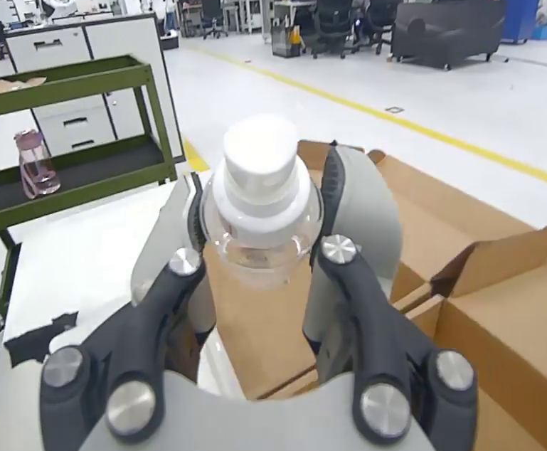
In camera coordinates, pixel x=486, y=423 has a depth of 0.3 metres.
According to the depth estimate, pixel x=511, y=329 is 0.3 metres from the camera.
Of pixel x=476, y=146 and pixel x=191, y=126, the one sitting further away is pixel x=191, y=126.
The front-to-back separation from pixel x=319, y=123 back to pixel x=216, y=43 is 2.9 metres.
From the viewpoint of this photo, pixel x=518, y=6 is 3.3 metres away.
